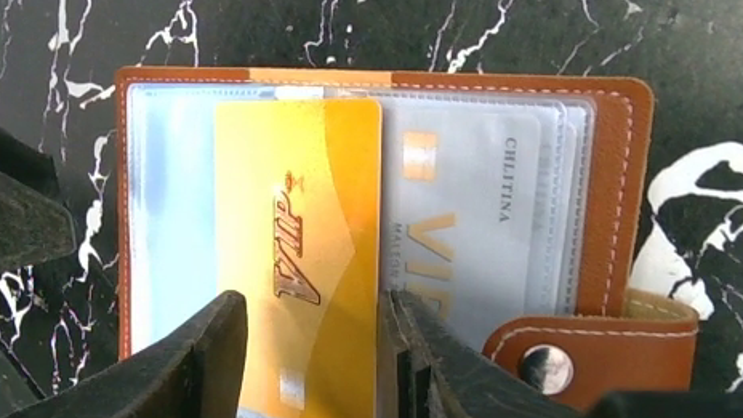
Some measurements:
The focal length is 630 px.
Would you say the silver credit card at (473,226) or the gold VIP credit card at (305,263) is farther from the gripper's fingertips? Return JSON.
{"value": "silver credit card"}
Does the card holder at (620,194) have to shift right or left so it's in the horizontal middle of the photo? Return JSON.
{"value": "left"}
If the robot picked up the gold VIP credit card at (305,263), which way would it have to carry it in the image to reach the card holder at (620,194), down or up? Return JSON.
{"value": "up"}
